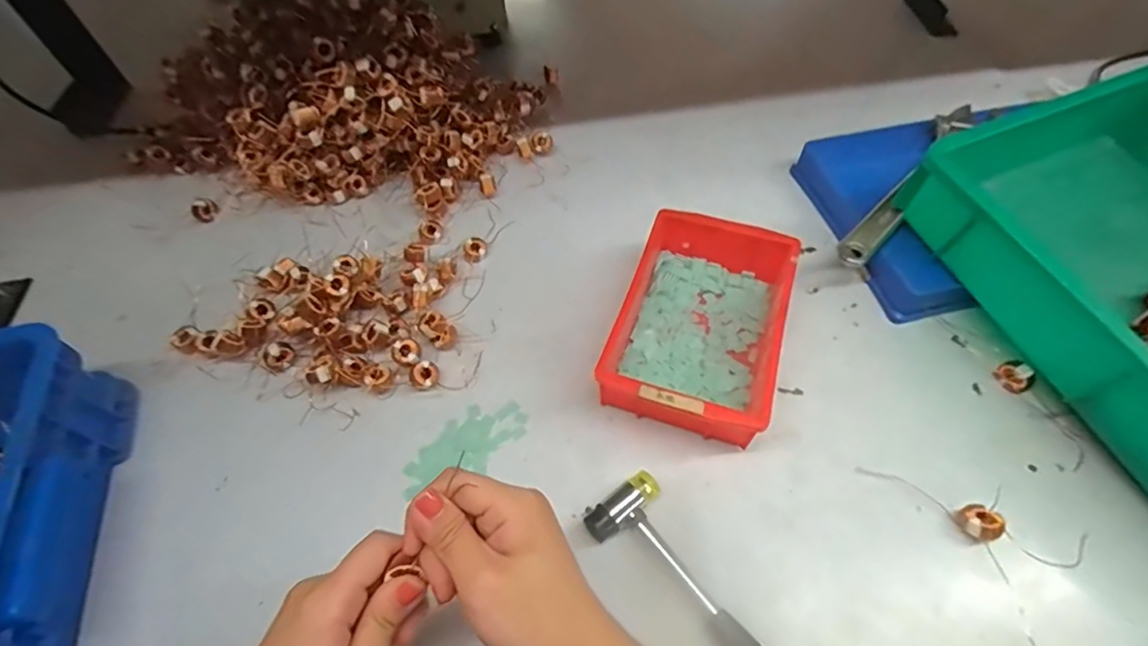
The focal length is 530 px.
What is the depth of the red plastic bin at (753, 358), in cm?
47.1
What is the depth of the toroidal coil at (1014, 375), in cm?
45.2
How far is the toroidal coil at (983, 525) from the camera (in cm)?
38.7
